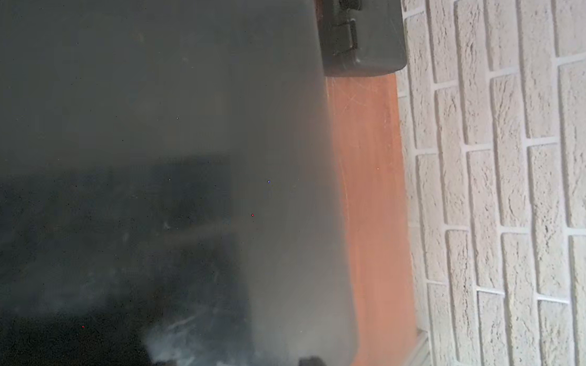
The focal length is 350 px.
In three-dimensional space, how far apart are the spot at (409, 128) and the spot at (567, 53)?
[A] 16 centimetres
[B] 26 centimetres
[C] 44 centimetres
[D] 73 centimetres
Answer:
B
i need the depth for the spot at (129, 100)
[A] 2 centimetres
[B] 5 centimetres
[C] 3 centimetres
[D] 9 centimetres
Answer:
D
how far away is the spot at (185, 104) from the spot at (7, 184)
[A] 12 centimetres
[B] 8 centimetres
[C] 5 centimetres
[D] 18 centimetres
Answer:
C
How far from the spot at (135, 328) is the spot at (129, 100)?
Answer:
6 centimetres
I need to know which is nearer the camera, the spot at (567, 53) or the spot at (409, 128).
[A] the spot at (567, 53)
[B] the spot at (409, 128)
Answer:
A
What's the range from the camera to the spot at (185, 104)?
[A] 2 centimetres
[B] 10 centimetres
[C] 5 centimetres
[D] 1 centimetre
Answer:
B
